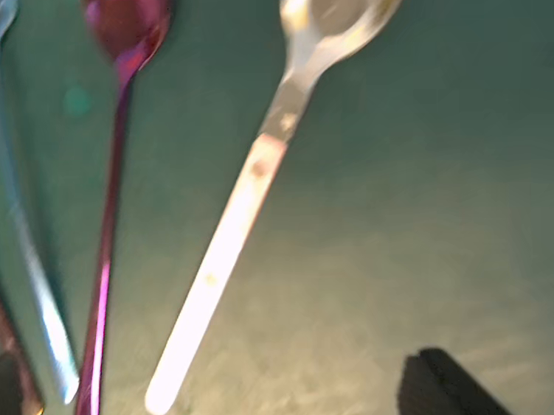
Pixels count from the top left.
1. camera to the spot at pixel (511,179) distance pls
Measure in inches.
Looks like 7.8 in.
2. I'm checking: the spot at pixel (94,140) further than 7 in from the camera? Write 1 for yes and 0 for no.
1
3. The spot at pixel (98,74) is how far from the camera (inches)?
It's roughly 8.2 in from the lens.
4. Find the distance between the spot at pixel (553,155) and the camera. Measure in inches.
Depth: 7.8 in.
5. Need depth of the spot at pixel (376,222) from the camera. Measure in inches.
Looks like 8.1 in.
